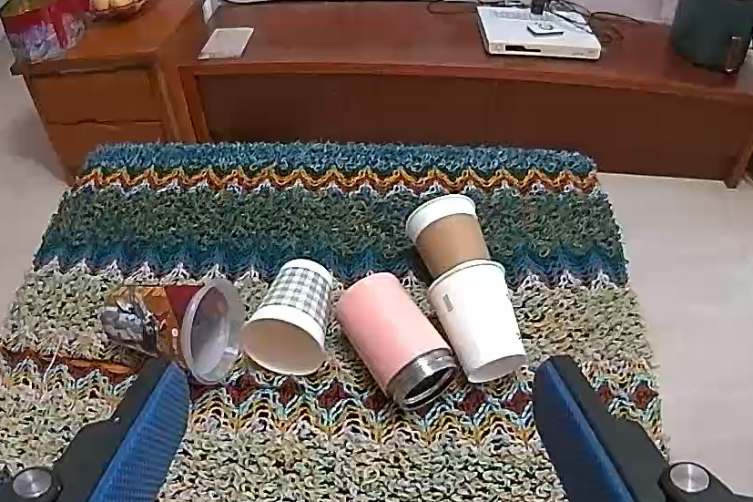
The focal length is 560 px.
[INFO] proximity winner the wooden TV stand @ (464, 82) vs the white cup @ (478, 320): white cup
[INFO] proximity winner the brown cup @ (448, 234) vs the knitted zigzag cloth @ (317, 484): knitted zigzag cloth
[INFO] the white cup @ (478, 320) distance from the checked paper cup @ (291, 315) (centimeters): 14.7
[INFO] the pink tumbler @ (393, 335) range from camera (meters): 0.430
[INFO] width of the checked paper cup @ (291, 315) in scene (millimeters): 61
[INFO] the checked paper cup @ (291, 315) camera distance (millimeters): 429
